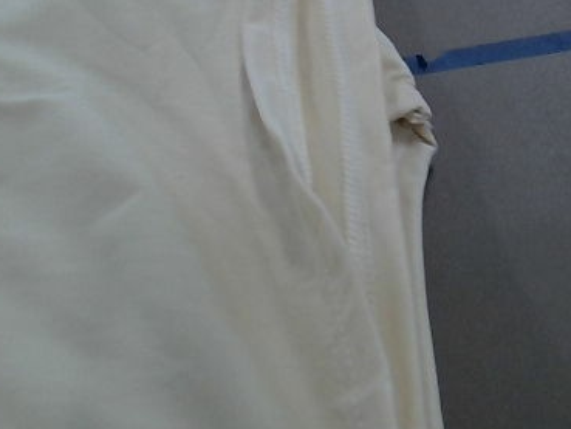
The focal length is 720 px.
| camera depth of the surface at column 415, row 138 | 27.9 cm. |
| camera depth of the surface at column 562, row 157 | 26.3 cm. |
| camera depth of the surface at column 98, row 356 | 25.0 cm. |
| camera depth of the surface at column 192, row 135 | 27.2 cm. |
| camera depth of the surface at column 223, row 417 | 22.3 cm. |
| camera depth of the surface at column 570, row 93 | 27.4 cm. |
